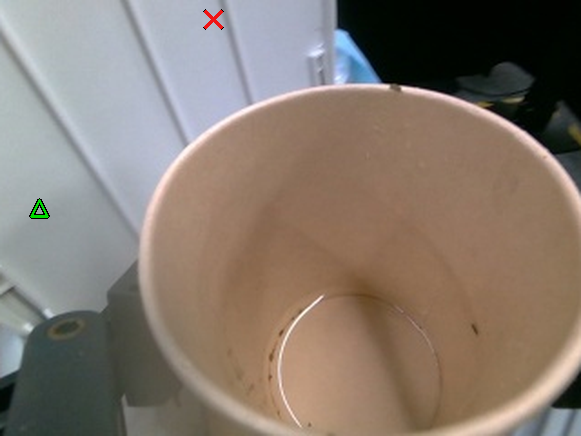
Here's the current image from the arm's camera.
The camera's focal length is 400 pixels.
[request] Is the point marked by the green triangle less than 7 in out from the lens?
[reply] Yes
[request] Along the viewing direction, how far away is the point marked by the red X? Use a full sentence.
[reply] The depth of the point marked by the red X is 5.3 in.
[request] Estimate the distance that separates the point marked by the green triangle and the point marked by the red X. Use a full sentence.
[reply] From the point marked by the green triangle to the point marked by the red X it is 3.2 in.
